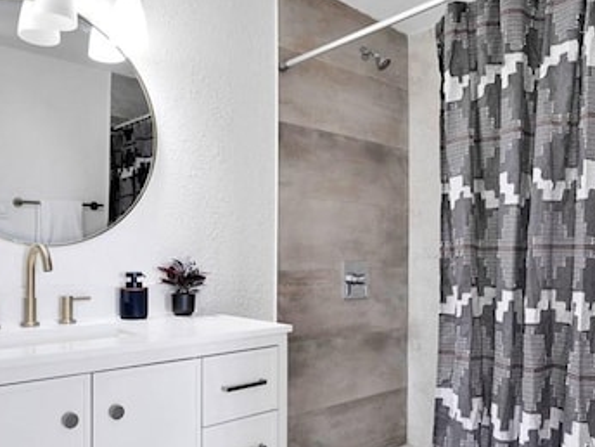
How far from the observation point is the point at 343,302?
8.36 ft

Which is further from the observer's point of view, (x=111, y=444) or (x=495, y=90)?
(x=495, y=90)

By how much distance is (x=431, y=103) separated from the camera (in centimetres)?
283

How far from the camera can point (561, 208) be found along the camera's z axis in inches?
60.3

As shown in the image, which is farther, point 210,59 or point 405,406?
point 405,406

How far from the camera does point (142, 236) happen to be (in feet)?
6.04

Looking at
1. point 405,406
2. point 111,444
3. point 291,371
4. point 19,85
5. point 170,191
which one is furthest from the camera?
point 405,406

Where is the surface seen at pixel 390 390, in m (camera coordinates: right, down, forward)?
(0.46, 0.84, 2.76)

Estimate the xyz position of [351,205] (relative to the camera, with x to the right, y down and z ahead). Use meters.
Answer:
(0.25, -0.08, 2.61)

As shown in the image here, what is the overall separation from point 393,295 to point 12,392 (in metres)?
2.01

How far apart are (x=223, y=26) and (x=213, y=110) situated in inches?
13.3

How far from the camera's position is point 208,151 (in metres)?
2.07

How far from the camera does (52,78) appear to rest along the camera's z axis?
168cm

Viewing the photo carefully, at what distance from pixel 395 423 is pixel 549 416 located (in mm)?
1332

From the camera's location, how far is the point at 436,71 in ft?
9.26

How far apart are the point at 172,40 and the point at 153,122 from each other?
0.32m

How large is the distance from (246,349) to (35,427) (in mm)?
628

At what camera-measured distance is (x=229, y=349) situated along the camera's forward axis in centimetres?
156

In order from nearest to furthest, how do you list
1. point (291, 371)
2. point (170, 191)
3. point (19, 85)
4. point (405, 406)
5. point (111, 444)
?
point (111, 444) < point (19, 85) < point (170, 191) < point (291, 371) < point (405, 406)

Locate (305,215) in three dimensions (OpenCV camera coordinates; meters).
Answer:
(0.03, -0.03, 2.40)

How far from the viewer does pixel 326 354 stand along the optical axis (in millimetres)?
2454

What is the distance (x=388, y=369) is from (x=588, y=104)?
1.69 metres
